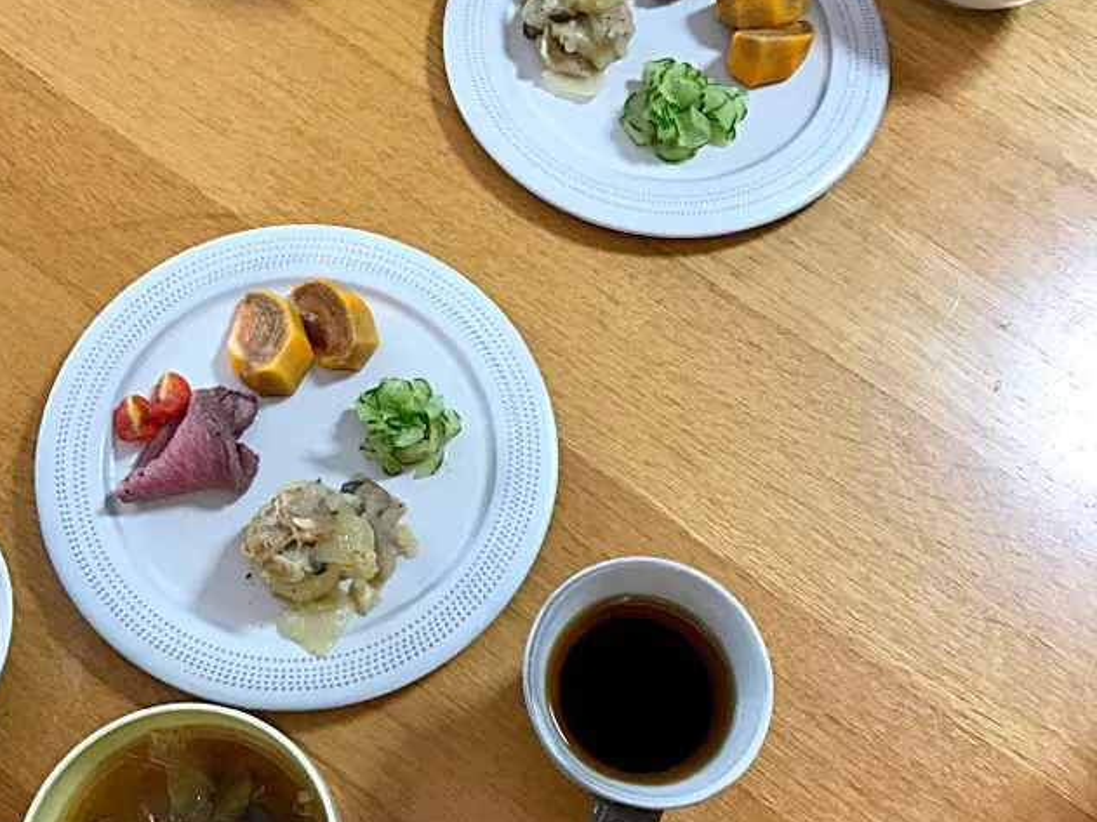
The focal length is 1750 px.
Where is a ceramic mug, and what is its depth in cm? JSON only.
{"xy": [649, 795], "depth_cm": 66.5}
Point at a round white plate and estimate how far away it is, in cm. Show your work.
Location: (298, 437)
Edge pixels: (47, 536), (548, 405)
Size in pixels = sqrt((548 - 47)^2 + (536 - 405)^2) = 518 px
Physical size: about 22.8 cm
Distance from the camera = focal length * physical size / size in pixels = 1750 * 22.8 / 518 = 77.0 cm
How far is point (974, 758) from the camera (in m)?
0.740
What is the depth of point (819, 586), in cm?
76.6
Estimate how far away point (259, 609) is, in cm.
75.1
